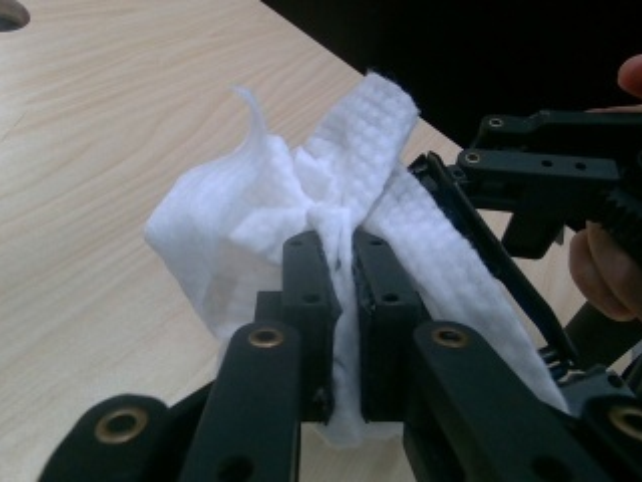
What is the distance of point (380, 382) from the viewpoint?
3.17 inches

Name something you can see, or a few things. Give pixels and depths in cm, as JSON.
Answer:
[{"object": "bunched white wipe", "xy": [267, 215], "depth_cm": 11.5}]

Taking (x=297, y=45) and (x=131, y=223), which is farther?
(x=297, y=45)

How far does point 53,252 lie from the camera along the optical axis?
20.8 cm

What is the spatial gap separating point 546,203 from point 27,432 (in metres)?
0.213

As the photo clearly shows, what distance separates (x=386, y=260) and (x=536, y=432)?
0.147 ft

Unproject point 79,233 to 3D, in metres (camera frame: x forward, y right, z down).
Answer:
(0.219, -0.127, -0.004)

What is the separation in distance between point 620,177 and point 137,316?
20.6cm

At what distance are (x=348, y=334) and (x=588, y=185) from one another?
10.9 cm

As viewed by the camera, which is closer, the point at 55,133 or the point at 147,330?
the point at 147,330

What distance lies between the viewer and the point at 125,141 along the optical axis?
0.882 ft

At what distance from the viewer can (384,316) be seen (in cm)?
7.7

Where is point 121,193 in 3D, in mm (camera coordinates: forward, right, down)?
(245, -116, -27)

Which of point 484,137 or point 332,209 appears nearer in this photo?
point 332,209

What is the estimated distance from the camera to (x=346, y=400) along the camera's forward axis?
0.280 feet

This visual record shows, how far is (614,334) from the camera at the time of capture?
0.202 metres

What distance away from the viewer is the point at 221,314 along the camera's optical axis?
140 mm

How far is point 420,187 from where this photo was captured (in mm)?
120
